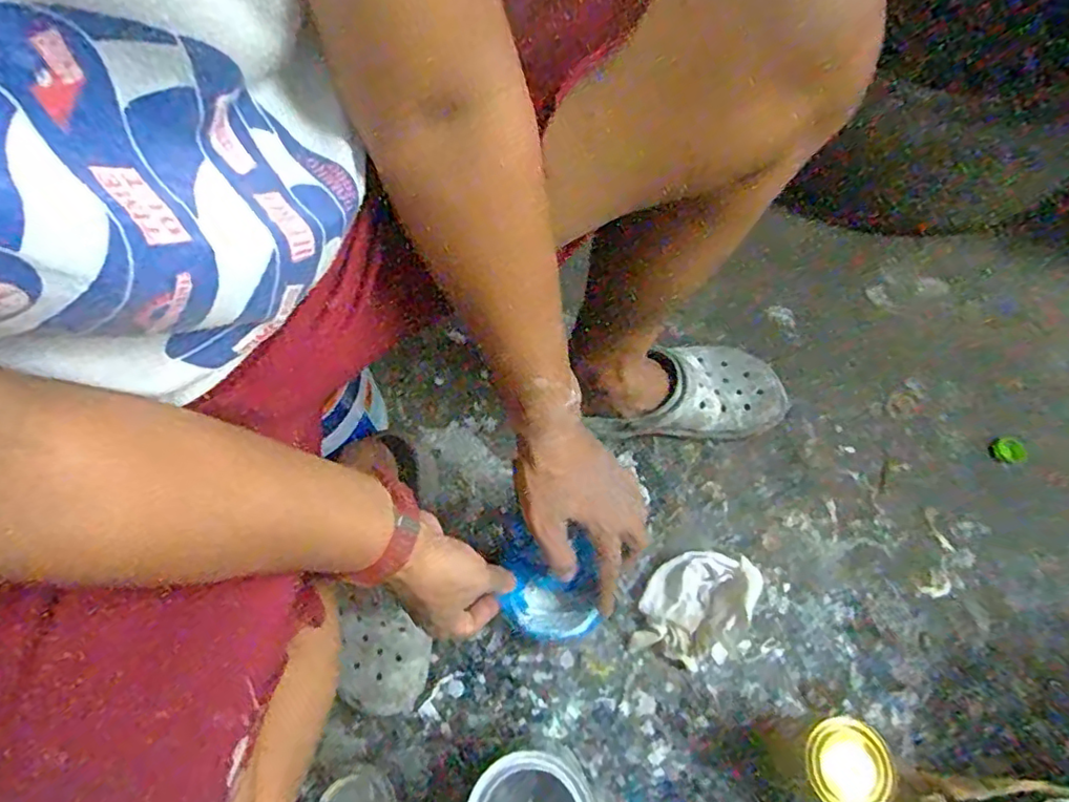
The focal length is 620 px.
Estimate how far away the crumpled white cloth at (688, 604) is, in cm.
66.3
